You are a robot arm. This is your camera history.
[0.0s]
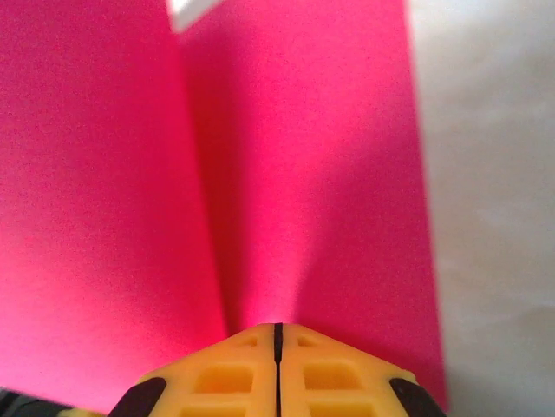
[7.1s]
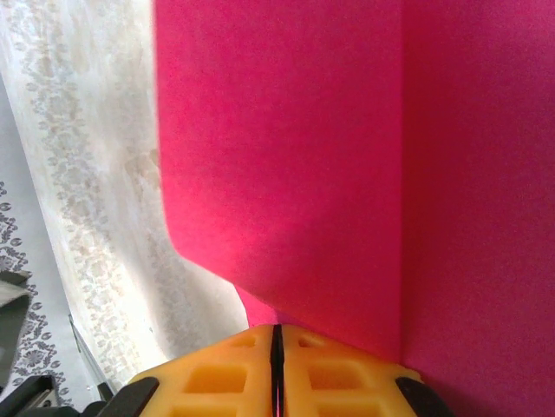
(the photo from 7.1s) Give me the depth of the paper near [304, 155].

0.071 m

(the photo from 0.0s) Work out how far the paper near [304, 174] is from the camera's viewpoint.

0.081 m

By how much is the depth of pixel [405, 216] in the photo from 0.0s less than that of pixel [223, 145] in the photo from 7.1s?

0.024 m

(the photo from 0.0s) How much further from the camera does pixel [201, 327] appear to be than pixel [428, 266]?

0.038 m

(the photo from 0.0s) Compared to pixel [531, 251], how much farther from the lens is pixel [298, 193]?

0.030 m

